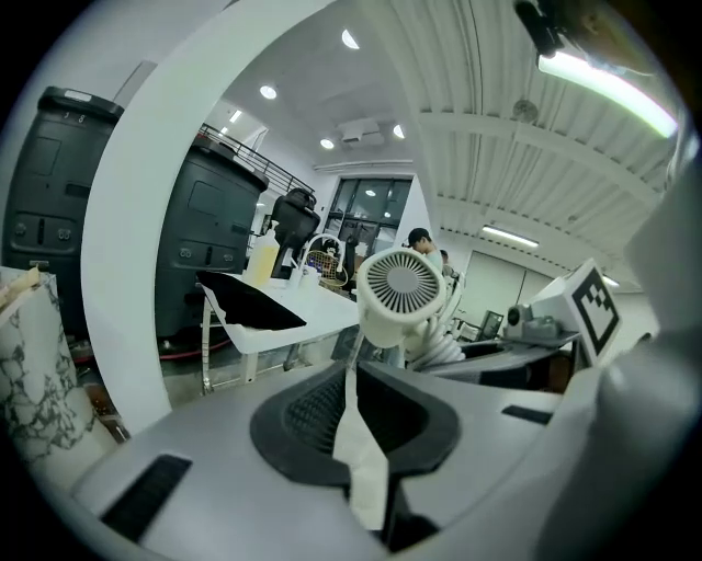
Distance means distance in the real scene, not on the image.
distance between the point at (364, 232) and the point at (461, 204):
12 ft
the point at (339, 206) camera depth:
22 ft
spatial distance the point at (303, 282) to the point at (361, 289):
3 ft
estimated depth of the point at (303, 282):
3 ft
